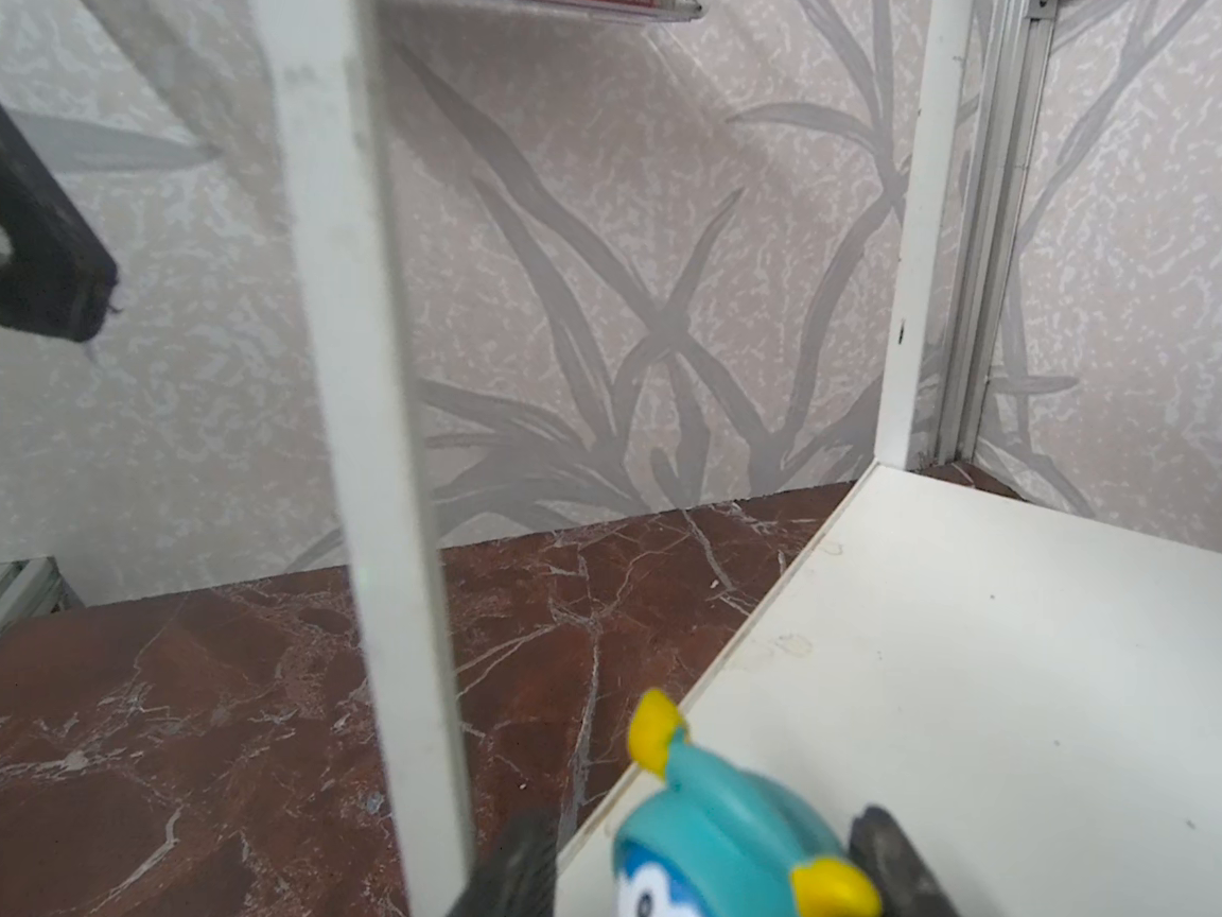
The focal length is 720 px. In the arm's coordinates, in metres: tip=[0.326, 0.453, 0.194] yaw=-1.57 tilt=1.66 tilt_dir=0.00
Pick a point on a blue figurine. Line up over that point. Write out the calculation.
Blue figurine: at (728, 901)
Spot straight below the gripper: (681, 841)
Error right in the picture ≈ 0.005 m
Error up in the picture ≈ -0.020 m
Picture right, in the arm's axes = (cos(yaw), sin(yaw)) = (cos(-1.57), sin(-1.57)) = (0.001, -1.000)
Picture up, in the arm's axes = (-sin(yaw), cos(yaw)) = (1.000, 0.001)
Move = error right × picture right + error up × picture up = 0.005 × (0.001, -1.000) + (-0.020) × (1.000, 0.001) = (-0.020, -0.005) m
New position = tip + move = (0.326, 0.453) + (-0.020, -0.005) = (0.306, 0.448) m
Length of the move = √((-0.020)² + (-0.005)²) = 0.021 m
Lined up already (within 0.02 m)? 0.021 ≥ 0.02, so no
